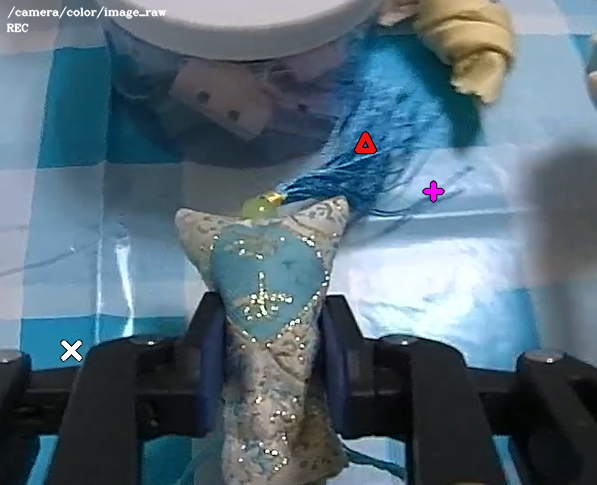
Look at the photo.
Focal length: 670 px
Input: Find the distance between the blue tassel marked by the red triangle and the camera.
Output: 9.2 inches
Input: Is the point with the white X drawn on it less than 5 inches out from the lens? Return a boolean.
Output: false
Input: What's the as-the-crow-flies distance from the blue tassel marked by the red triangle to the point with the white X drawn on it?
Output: 4.8 inches
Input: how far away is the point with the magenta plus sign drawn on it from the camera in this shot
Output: 9.0 inches
